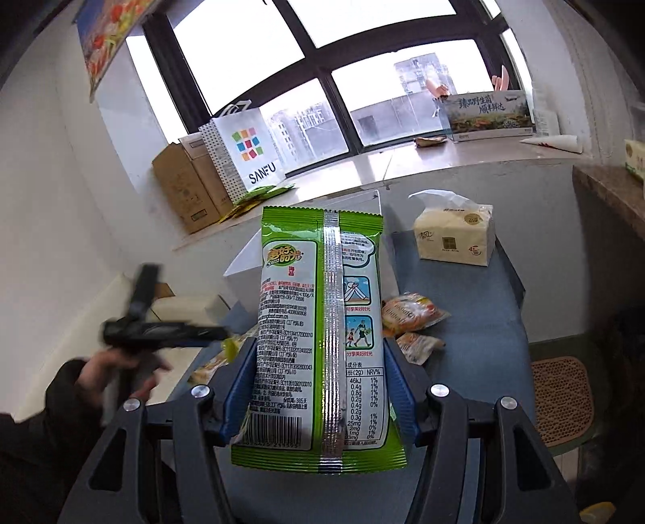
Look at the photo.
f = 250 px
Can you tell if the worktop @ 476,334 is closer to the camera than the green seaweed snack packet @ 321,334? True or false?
false

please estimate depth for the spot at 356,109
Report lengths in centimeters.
87.3 cm

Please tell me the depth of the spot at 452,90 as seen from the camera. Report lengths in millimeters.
640 mm

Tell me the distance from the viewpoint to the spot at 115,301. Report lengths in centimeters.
101.2 cm

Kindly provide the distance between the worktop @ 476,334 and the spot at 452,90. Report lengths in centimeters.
93.2 cm

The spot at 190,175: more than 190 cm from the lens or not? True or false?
false

